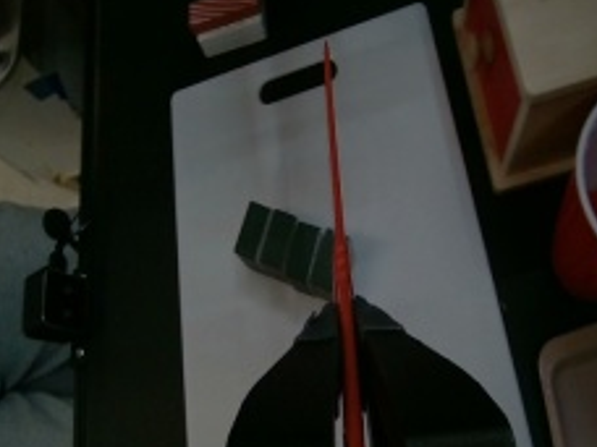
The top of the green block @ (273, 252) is 4.1 centimetres above the table.
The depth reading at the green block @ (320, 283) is 32.5 centimetres.
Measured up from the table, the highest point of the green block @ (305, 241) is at 4.0 centimetres.
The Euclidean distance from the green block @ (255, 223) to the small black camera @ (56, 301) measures 19.9 centimetres.
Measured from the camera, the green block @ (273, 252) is 33.7 centimetres away.
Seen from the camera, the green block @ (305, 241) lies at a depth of 33.4 centimetres.
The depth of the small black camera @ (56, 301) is 37.5 centimetres.
